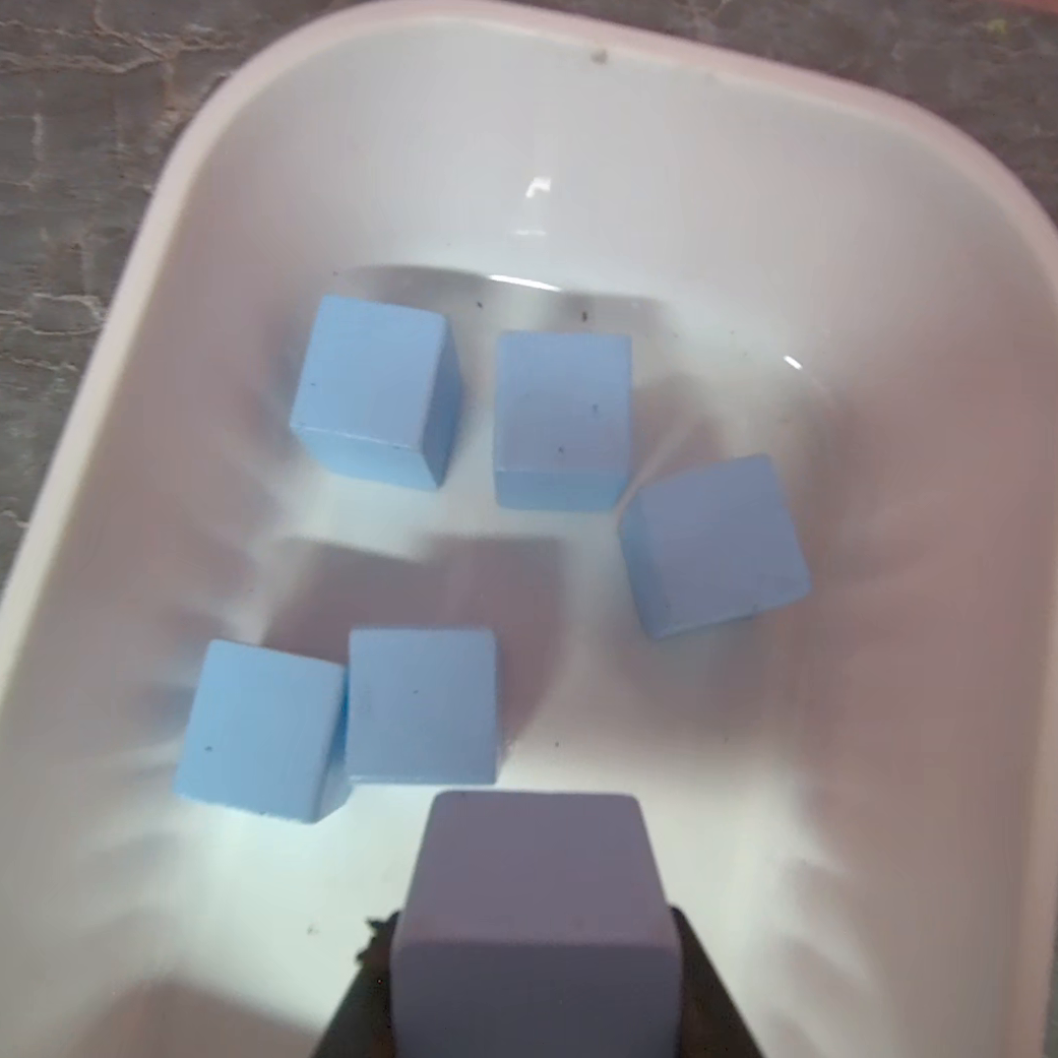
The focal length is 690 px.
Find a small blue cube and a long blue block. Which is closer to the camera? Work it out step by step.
Small blue cube: at (374, 418), depth ~ 14.5 cm
Long blue block: at (537, 951), depth ~ 7.0 cm
Depths: 7.0 < 14.5
Answer: long blue block
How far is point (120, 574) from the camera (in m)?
0.121
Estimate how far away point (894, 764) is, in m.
0.132
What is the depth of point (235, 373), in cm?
14.1
